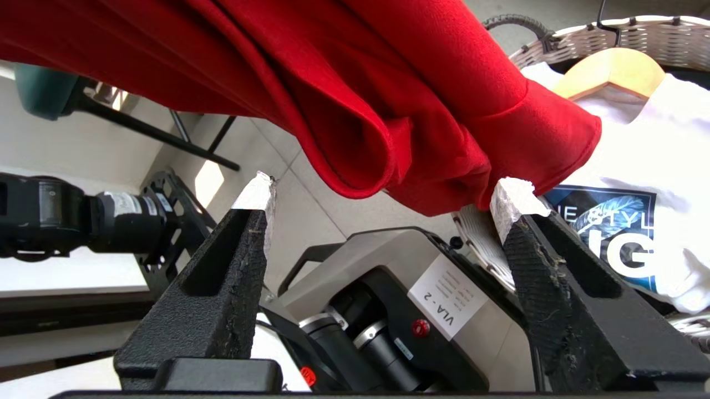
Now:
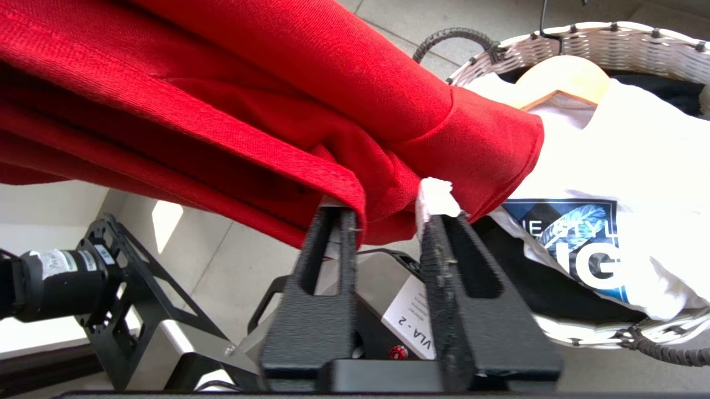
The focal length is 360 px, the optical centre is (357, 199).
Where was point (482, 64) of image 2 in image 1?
[534, 52]
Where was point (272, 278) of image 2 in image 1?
[305, 246]
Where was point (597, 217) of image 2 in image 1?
[634, 208]
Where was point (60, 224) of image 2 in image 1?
[112, 180]
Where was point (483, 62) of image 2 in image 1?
[535, 50]
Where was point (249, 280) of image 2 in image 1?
[281, 250]
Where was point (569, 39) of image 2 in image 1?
[627, 32]
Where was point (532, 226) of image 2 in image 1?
[567, 211]
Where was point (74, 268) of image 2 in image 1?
[139, 211]
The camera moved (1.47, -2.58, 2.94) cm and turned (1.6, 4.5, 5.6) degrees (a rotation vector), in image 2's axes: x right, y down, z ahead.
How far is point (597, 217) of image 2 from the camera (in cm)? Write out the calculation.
In image 1: (634, 208)
Lens distortion: small
Corrected for the turn = (634, 208) rotated by (-1.6, -4.5, -5.6) degrees = (592, 193)
Shift in y = 193 - 217 = -24 px
Pixels from centre = 193 - 199 = -6 px
Depth = (focal length * move down - pixels from centre * move ahead) / shift = (360 * (-2.58) - (-6) * 2.94) / (-24) = (-928.8 - (-17.64)) / (-24) = -911.16 / (-24) = 38.0 cm
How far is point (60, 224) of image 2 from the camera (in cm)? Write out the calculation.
In image 1: (112, 180)
Lens distortion: small
Corrected for the turn = (112, 180) rotated by (-1.6, -4.5, -5.6) degrees = (68, 216)
Shift in x = 68 - 60 = 8 px, too small to triangulate
Depth by eye ~ 148.0 cm
